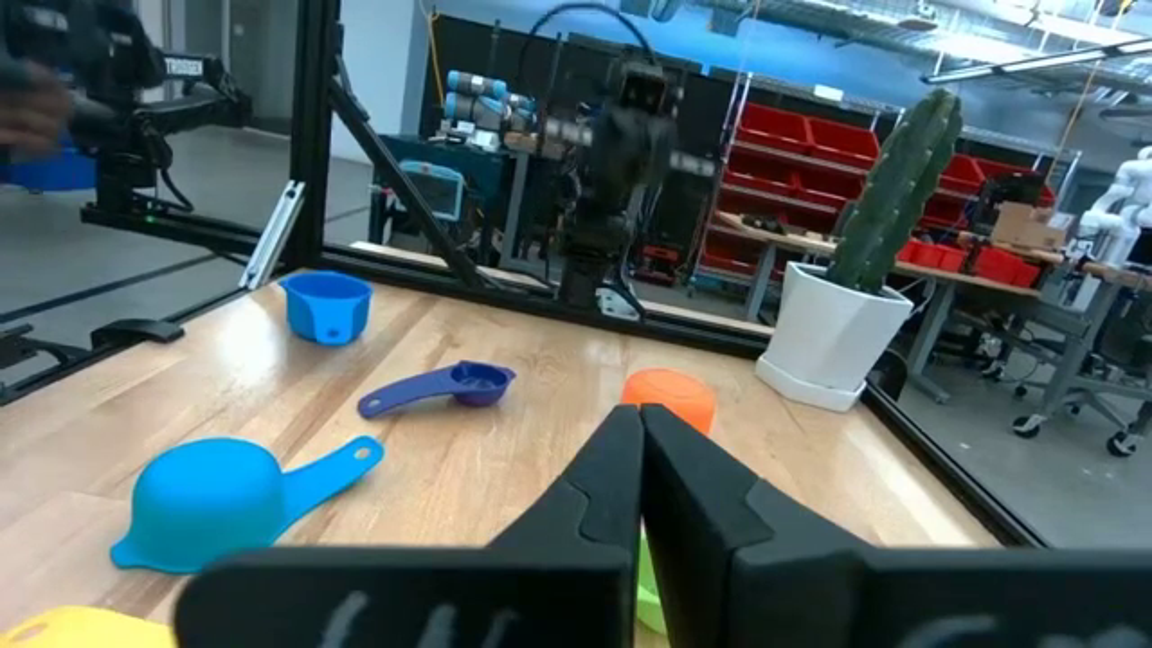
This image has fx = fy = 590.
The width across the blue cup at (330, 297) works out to 7.0 centimetres.
